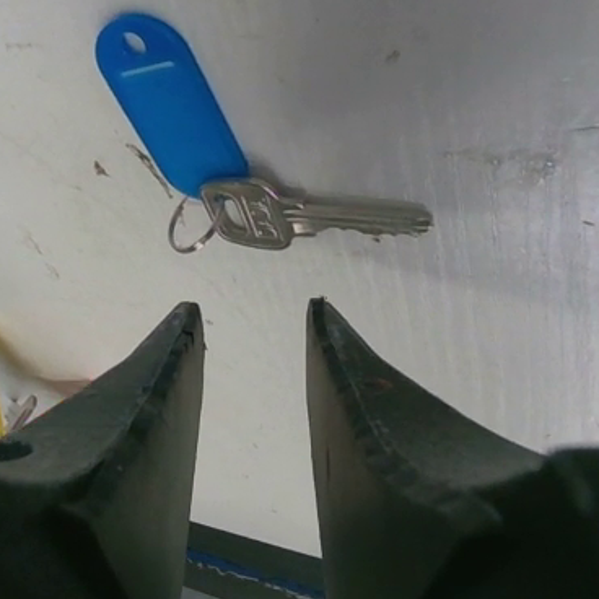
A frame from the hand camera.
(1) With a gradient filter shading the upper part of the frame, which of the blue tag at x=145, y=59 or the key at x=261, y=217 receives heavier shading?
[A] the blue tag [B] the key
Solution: A
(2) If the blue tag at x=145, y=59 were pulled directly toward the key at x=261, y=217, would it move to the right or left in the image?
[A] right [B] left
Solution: A
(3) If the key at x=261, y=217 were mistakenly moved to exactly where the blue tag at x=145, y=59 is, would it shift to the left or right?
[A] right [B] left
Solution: B
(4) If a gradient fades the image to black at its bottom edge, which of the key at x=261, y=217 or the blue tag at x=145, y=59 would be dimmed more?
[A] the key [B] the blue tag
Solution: A
